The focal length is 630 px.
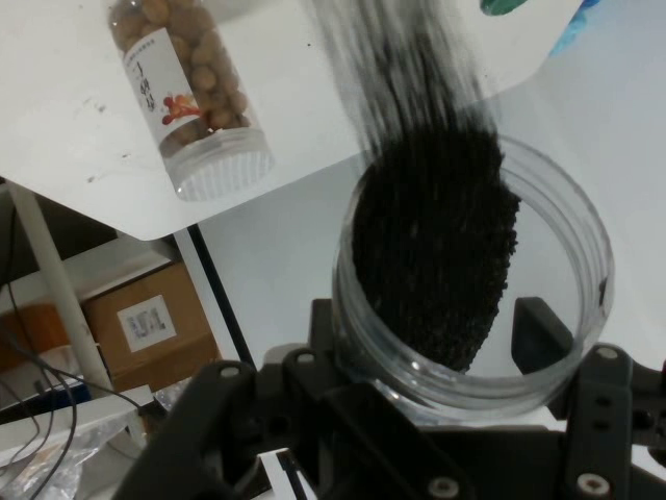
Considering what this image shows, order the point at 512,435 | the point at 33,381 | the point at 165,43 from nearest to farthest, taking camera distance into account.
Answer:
the point at 512,435 < the point at 165,43 < the point at 33,381

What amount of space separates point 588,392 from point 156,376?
4.421 ft

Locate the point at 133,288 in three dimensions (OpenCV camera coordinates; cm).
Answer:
(-43.4, 8.4, 136.9)

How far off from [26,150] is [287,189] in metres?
0.694

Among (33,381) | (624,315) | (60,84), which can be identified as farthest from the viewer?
(33,381)

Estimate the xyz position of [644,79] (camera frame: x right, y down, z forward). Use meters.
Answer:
(0.505, -0.276, 1.034)

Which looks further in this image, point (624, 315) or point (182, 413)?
point (624, 315)

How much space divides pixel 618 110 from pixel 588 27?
147mm

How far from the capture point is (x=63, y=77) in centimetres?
43.1

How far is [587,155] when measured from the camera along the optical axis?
1075 mm

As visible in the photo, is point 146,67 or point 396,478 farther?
point 146,67

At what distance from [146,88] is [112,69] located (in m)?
0.091

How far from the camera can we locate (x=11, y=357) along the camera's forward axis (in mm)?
1231

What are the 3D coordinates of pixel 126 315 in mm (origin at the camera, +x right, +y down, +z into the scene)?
(-449, 143, 1369)

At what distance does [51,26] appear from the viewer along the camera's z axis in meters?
0.377

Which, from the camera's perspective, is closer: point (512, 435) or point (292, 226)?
point (512, 435)

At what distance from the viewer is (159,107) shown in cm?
36.8

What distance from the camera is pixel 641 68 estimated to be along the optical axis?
1033 mm

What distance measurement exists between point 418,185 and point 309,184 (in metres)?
1.008

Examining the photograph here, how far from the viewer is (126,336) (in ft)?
4.494

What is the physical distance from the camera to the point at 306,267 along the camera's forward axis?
1183 millimetres

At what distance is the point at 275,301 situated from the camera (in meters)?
1.201

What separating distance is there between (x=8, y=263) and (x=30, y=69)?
972 millimetres
